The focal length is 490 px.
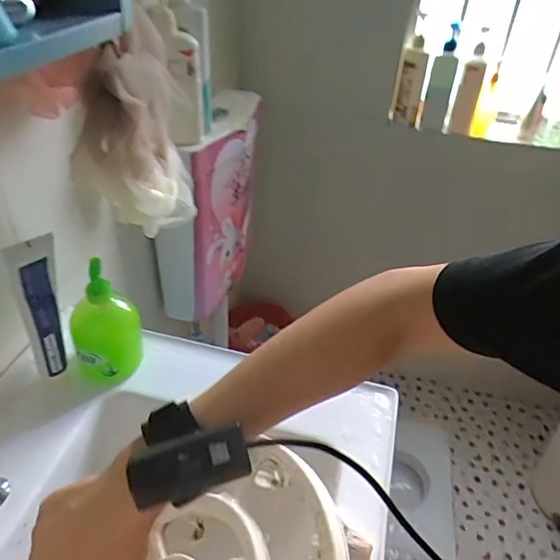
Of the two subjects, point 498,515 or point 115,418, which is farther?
point 498,515

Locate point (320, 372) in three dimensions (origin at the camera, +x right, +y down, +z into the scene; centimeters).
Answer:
(2.9, 6.7, 35.7)

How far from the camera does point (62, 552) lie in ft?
1.057

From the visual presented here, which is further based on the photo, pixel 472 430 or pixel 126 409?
pixel 472 430

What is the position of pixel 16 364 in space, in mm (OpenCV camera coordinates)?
(-316, 102, 590)

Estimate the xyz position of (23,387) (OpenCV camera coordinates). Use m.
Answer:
(-0.306, 0.129, 0.588)

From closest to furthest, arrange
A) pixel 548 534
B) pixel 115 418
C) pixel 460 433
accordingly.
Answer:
pixel 115 418, pixel 548 534, pixel 460 433

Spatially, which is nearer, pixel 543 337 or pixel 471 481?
pixel 543 337

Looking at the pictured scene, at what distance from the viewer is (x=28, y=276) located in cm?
50.5

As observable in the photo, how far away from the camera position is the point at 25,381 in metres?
0.593

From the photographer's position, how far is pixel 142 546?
330mm

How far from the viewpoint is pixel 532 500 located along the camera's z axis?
1.368m

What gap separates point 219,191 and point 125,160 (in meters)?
0.397

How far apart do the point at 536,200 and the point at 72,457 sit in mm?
1242

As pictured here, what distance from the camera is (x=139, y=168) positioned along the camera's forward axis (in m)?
0.522

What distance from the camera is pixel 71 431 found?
1.821ft

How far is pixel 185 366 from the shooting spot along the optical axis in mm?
670

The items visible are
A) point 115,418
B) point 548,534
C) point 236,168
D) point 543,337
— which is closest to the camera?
point 543,337

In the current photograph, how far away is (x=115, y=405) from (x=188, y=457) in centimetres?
34.2

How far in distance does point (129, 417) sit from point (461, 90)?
105.5 cm

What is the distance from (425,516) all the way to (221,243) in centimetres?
94.1

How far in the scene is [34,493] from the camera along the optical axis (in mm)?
508

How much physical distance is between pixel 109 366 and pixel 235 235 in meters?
0.477
